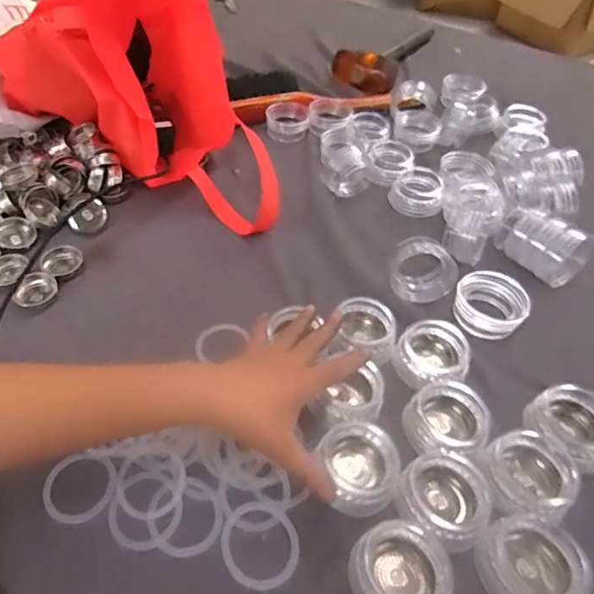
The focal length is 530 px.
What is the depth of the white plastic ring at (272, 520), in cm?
38.1
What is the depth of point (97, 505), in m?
0.404
